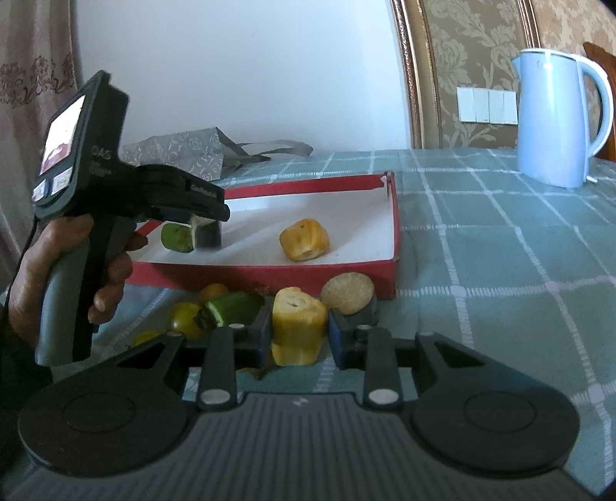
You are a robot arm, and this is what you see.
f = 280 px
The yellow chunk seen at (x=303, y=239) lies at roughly 27.0 cm from the camera.
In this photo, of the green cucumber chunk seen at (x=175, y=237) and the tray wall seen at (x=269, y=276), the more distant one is the green cucumber chunk.
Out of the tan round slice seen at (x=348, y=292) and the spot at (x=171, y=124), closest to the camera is the tan round slice seen at (x=348, y=292).
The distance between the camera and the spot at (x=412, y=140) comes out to 65.7 cm.
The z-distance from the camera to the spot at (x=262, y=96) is 78.0 cm.
